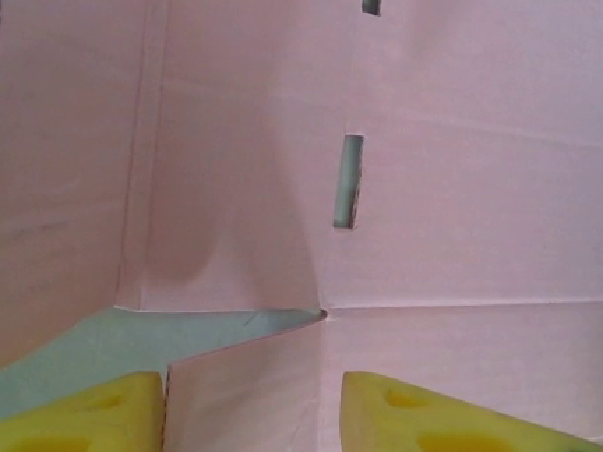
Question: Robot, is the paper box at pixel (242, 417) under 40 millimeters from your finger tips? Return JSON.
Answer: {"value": true}

